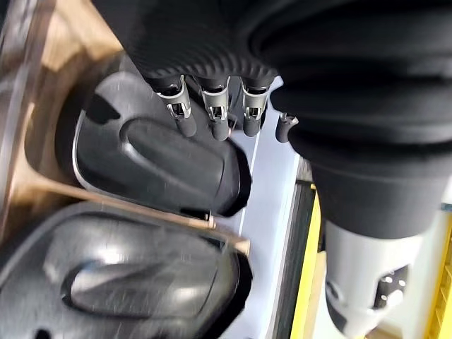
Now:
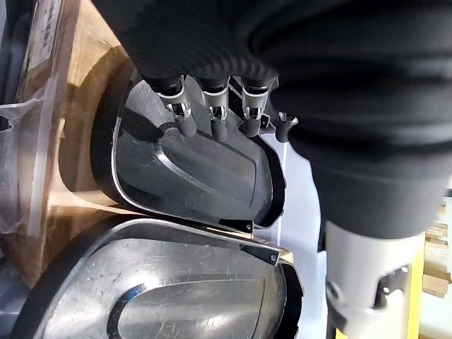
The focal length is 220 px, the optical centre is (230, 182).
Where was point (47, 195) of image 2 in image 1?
[12, 174]
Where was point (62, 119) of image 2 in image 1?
[31, 104]
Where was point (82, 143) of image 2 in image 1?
[49, 128]
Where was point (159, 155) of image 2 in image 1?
[124, 145]
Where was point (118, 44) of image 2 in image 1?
[91, 40]
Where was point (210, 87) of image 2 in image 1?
on the gripper
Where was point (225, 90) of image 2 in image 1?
on the gripper
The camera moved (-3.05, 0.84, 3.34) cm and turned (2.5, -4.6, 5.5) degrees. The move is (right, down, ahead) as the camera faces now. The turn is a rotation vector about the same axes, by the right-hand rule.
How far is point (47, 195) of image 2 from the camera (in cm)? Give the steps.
Match in image 1: (12, 174)
Lens distortion: small
Without the rotation = (12, 174) rotated by (-2.5, 4.6, -5.5) degrees = (45, 202)
Disparity in y = 202 - 195 = 7 px, too small to triangulate
Depth ≈ 17.3 cm
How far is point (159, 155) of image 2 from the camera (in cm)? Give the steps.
Match in image 1: (124, 145)
Lens distortion: small
Without the rotation = (124, 145) rotated by (-2.5, 4.6, -5.5) degrees = (143, 165)
Disparity in x = 143 - 159 = -16 px
Pixels from centre = 143 - 230 = -87 px
Depth = (focal length * move right - pixels from centre * move ahead) / disparity = (220 * (-3.05) - (-87) * 3.34) / (-16) = (-671 - (-290.58)) / (-16) = -380.42 / (-16) = 23.8 cm
